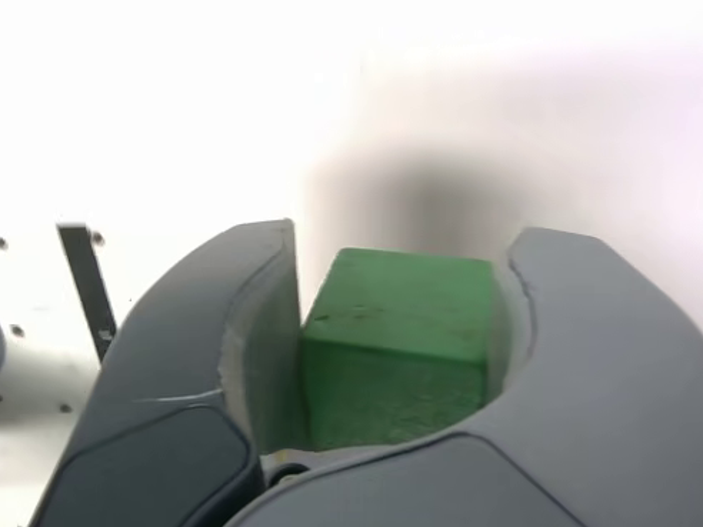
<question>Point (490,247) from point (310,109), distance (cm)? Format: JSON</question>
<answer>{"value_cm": 13.0}</answer>
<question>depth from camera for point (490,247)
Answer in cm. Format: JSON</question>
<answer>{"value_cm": 33.1}</answer>
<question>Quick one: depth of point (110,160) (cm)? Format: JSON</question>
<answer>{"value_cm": 30.7}</answer>
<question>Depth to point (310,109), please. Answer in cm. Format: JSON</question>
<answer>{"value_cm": 29.4}</answer>
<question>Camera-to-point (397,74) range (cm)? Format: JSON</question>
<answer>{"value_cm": 28.7}</answer>
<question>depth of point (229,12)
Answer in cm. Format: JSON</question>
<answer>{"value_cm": 27.3}</answer>
